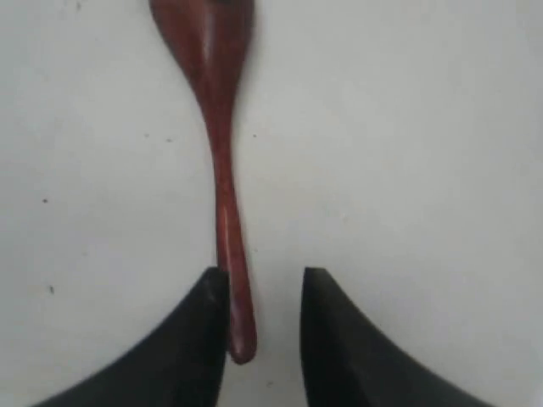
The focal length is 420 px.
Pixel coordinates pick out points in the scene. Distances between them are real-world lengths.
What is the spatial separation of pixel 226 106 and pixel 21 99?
0.217 ft

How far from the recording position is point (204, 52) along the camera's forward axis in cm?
13.9

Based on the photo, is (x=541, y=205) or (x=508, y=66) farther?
(x=541, y=205)

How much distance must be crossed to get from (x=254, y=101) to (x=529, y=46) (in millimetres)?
224

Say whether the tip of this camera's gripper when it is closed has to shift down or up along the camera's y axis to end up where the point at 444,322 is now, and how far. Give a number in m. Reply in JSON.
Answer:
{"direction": "down", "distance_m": 0.066}

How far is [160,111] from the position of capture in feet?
0.511

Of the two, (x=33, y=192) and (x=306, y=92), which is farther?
(x=306, y=92)

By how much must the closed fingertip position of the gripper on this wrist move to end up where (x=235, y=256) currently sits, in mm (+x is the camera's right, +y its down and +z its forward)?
(-14, -3, 51)

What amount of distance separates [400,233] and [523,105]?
0.142 meters

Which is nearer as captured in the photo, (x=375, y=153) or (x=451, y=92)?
(x=375, y=153)

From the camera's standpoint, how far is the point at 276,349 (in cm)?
21.4

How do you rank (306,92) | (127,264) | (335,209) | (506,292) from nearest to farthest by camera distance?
1. (127,264)
2. (306,92)
3. (335,209)
4. (506,292)

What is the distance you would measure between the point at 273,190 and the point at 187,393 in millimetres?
135

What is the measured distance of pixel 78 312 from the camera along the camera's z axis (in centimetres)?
15.4

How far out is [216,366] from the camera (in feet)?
0.316

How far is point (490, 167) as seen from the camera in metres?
0.294

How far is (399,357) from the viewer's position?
0.075 meters

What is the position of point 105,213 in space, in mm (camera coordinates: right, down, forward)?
(-60, 10, 152)

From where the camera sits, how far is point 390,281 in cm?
25.6

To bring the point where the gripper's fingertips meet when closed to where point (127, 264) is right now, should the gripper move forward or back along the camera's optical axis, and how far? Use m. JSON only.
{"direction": "forward", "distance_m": 0.041}

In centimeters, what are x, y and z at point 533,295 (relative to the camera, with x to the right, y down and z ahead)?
(23.6, 9.9, 37.8)

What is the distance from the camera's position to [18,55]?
12.8 centimetres

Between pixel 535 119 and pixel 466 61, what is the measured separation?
0.345 feet

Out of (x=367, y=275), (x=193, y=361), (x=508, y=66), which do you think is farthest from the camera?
(x=508, y=66)

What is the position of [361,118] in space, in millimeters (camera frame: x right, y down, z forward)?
(47, -35, 215)

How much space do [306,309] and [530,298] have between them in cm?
35.5

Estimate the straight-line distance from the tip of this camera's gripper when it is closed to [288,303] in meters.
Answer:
0.097
